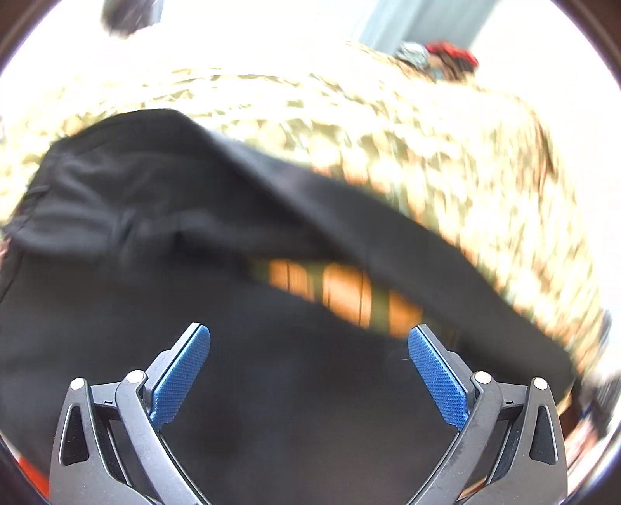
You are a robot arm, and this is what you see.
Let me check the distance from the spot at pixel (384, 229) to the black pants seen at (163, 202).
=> The Euclidean distance from the spot at pixel (384, 229) to the black pants seen at (163, 202) measures 0.213 m.
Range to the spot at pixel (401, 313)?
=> The estimated depth of the spot at pixel (401, 313) from the camera is 0.215 m.
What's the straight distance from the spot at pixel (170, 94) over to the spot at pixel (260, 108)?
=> The spot at pixel (170, 94) and the spot at pixel (260, 108) are 0.160 m apart.
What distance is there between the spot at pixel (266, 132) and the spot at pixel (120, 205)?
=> Between the spot at pixel (266, 132) and the spot at pixel (120, 205), the distance is 0.199 m.
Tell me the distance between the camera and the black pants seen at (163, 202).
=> From the viewpoint of this photo, the black pants seen at (163, 202) are 0.178 m away.
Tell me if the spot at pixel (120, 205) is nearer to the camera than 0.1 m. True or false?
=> false
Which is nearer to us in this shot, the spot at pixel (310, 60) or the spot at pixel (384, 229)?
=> Between the spot at pixel (384, 229) and the spot at pixel (310, 60), the nearer to the camera turns out to be the spot at pixel (384, 229).
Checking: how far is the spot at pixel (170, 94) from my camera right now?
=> The spot at pixel (170, 94) appears at a camera distance of 0.274 m.
